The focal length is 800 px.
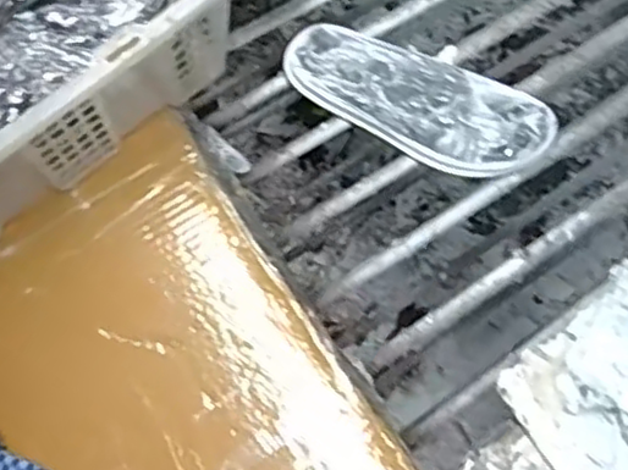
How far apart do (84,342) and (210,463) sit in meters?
0.136

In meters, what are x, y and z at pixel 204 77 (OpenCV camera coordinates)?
(-0.094, -0.136, 0.679)

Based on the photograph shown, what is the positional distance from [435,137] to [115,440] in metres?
0.370

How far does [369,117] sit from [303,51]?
8.7 cm

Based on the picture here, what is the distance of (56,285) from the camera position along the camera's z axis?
65.0 cm

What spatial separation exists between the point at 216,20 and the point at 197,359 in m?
0.263

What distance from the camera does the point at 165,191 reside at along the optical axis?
0.673 meters

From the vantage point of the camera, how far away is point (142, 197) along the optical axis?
2.205 feet

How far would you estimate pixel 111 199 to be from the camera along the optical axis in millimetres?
671

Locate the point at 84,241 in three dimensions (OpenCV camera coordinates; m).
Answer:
(-0.188, 0.004, 0.661)

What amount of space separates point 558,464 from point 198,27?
0.411 meters

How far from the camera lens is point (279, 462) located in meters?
0.606

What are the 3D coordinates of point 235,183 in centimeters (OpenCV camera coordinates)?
(-6.8, -4.5, 69.2)

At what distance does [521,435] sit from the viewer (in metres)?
0.593

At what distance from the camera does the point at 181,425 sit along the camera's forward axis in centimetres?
61.6

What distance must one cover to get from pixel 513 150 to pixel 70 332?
1.331ft

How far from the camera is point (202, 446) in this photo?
609 millimetres

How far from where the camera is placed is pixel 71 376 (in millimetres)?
630
